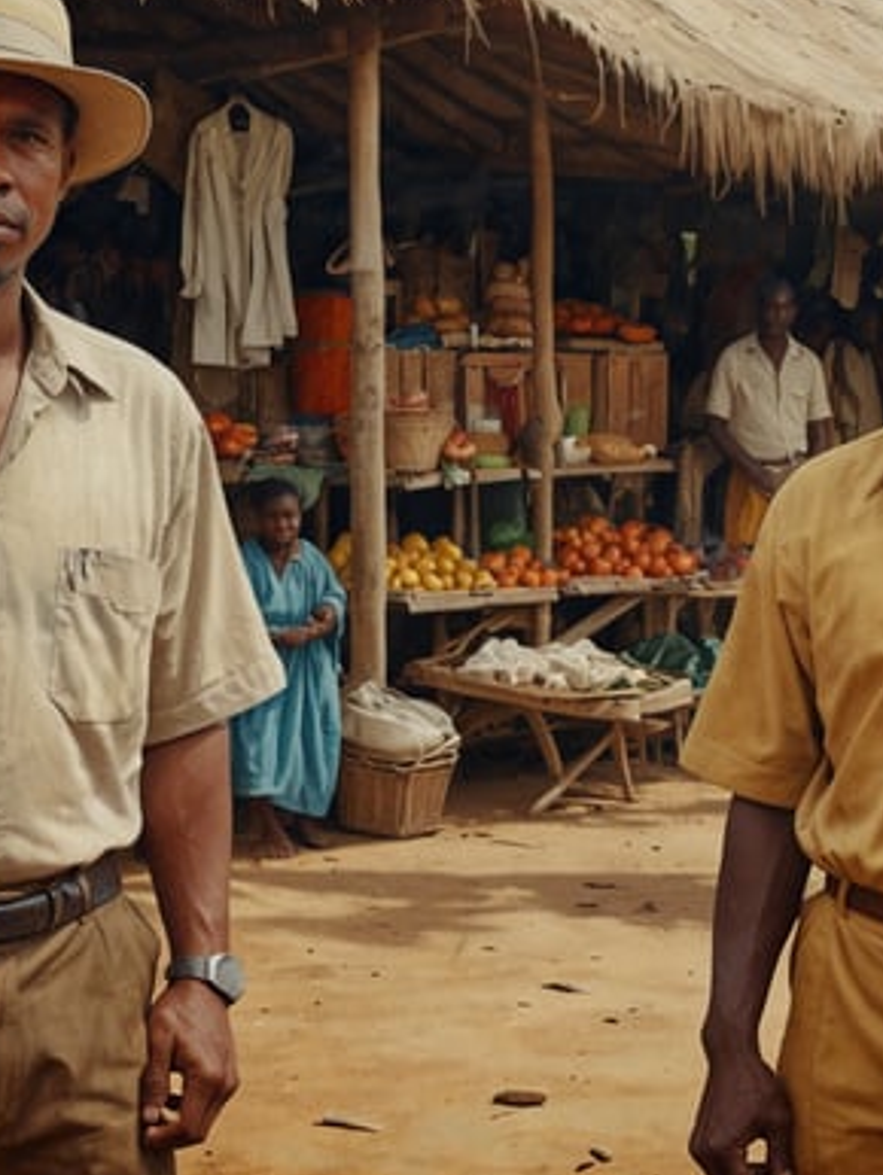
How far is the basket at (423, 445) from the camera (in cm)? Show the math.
Endpoints: (385, 427), (453, 427)
True size ≈ 30.7 cm
Apparent size = 453 - 385 = 68 px
Focal length ≈ 2110 px
Depth = focal length * true size / apparent size = 2110 * 30.7 / 68 = 952.6 cm
